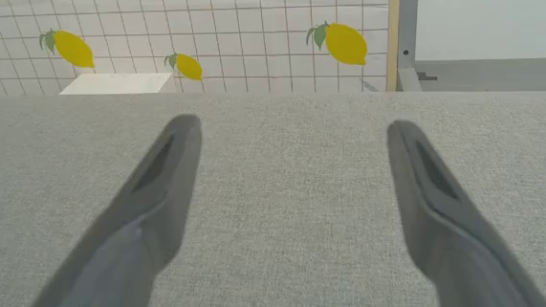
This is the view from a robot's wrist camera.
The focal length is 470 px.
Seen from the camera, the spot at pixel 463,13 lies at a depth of 100 cm.
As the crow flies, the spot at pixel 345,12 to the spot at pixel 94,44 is 54 cm.
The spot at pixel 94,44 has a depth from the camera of 99 cm.
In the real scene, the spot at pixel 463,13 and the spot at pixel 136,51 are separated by 72 cm, point to point.
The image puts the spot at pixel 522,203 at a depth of 29 cm.
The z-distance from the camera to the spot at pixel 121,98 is 46 cm.
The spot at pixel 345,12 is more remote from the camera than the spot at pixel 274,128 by 48 cm.
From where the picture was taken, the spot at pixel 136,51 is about 98 cm away.
